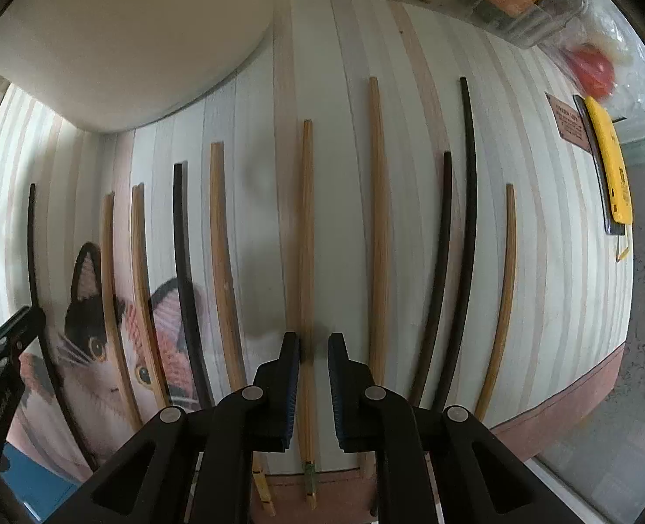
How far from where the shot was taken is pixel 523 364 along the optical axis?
156mm

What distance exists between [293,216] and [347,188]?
32 millimetres

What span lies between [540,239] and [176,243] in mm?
244

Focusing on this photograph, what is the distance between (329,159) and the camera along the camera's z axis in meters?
0.135

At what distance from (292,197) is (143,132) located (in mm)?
102

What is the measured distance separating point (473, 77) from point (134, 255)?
261 mm

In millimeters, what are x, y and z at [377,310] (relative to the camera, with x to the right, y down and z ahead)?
(30, 25, 140)

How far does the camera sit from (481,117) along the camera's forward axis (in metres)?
0.146

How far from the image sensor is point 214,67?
109 mm

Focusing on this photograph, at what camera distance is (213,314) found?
13.0 cm

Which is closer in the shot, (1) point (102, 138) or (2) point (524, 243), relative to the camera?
(1) point (102, 138)

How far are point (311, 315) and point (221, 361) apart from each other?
2.18 inches

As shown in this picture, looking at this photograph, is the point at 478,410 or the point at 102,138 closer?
the point at 102,138

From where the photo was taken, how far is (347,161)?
0.446ft

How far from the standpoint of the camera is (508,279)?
0.493 ft

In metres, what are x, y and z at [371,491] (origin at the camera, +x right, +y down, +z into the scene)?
(0.039, 0.172, 0.145)

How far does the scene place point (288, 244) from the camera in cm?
13.4

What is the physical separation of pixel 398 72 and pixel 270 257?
14.4 centimetres

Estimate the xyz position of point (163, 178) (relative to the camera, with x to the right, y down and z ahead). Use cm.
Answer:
(-8.6, -4.7, 12.4)

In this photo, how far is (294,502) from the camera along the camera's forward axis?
0.138 m
